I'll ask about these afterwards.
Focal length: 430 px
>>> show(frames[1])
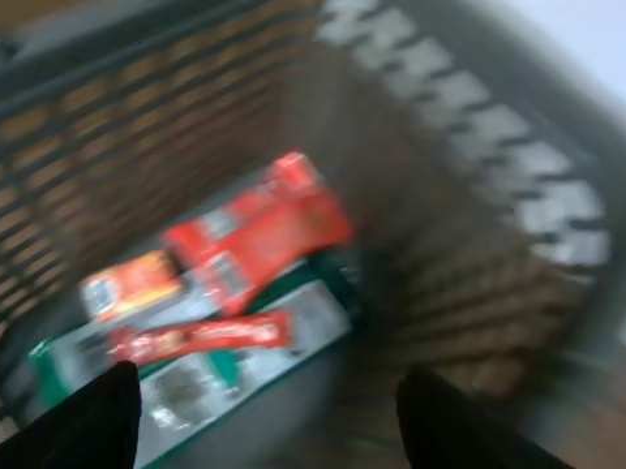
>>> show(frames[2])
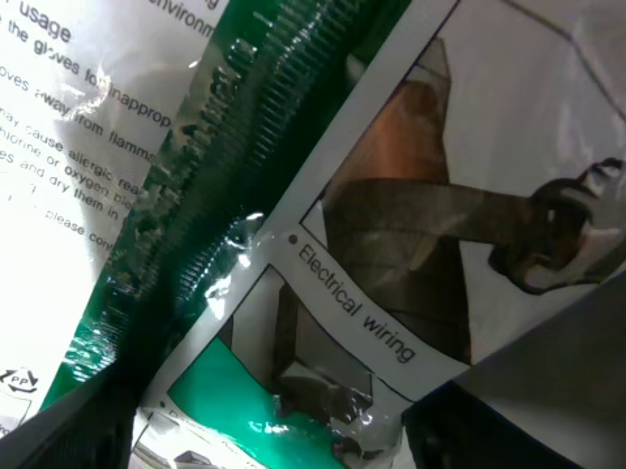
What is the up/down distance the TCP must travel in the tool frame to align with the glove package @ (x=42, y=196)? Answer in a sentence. According to the wrist camera, the glove package @ (x=42, y=196) sits relative to the claw's center line at 4.4 cm up.
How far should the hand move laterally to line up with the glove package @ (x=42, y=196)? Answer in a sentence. Taken left-right from the claw, the glove package @ (x=42, y=196) is located 4.1 cm left.
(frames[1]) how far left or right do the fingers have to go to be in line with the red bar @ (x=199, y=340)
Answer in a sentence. The side offset from the fingertips to the red bar @ (x=199, y=340) works out to 5.8 cm left.
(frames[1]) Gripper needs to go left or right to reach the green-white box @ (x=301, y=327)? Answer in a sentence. With respect to the fingers, the green-white box @ (x=301, y=327) is located on the right.
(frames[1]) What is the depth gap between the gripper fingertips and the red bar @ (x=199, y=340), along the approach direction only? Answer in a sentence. The red bar @ (x=199, y=340) lies ahead of the gripper tips, along the gripper axis, by 22.4 cm.
